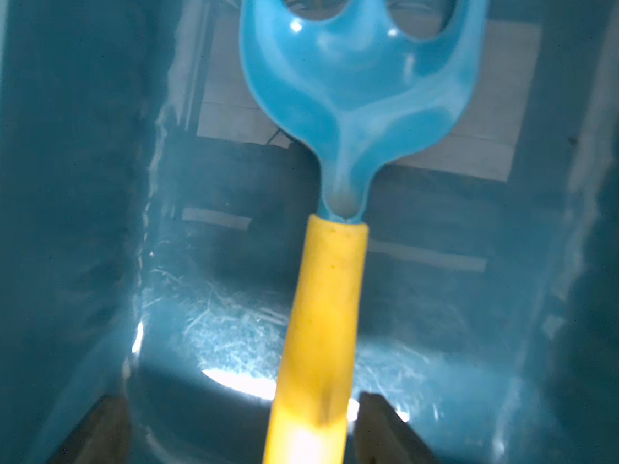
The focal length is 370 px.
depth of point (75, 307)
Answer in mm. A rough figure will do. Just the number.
104
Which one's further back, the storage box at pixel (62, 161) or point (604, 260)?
point (604, 260)
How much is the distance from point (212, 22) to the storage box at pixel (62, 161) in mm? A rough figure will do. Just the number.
67
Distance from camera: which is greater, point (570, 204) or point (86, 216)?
point (570, 204)
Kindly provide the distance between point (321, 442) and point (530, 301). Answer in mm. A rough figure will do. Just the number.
78
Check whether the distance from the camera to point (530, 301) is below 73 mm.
No
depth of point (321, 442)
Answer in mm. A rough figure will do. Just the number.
114
